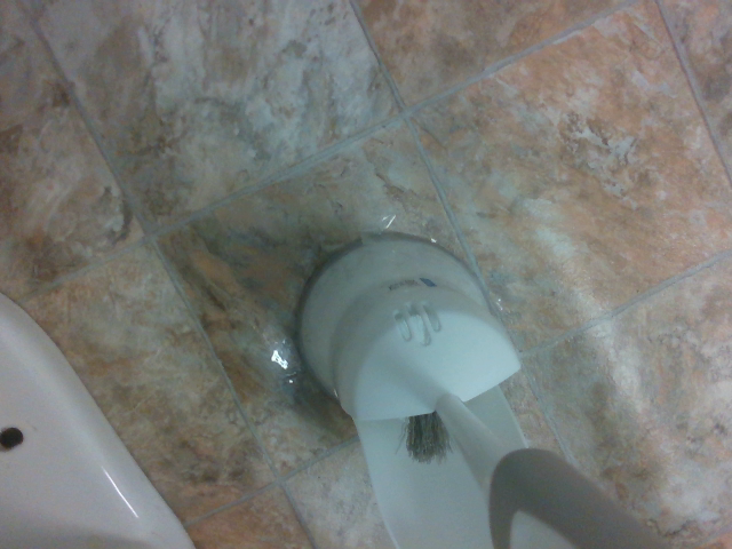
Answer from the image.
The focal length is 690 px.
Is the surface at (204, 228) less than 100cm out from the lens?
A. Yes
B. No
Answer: A.
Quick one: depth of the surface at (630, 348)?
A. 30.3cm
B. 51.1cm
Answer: B.
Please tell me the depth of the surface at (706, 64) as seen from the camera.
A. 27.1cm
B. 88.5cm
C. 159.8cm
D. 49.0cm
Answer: D.
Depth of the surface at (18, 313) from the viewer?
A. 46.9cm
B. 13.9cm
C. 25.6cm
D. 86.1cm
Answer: A.
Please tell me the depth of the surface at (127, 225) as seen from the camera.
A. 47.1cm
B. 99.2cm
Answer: A.
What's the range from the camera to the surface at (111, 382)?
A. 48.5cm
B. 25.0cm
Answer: A.
